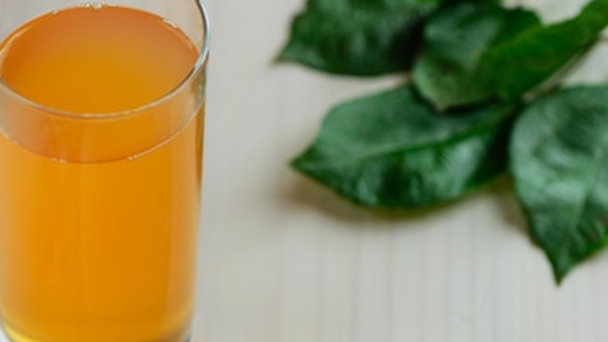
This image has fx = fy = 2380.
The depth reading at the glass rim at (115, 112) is 67 cm.
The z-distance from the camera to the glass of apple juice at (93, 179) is 67 cm.
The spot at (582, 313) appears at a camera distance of 78 cm.
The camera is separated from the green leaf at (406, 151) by 80 cm.
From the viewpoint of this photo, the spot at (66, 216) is 68 cm away.
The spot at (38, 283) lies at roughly 70 cm from the camera.
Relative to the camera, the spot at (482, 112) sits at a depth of 81 cm.
